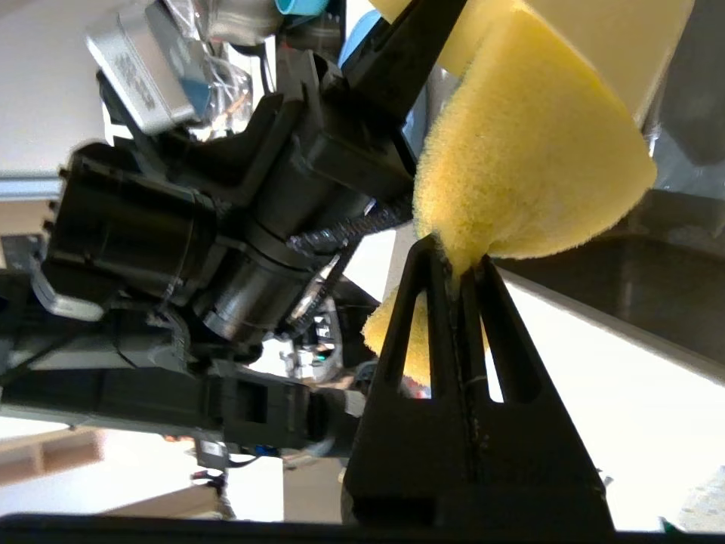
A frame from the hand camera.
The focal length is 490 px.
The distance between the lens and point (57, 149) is 147.3cm.
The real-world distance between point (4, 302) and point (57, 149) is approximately 139.7cm.
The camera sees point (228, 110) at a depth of 109.5cm.
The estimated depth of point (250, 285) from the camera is 26.3cm.
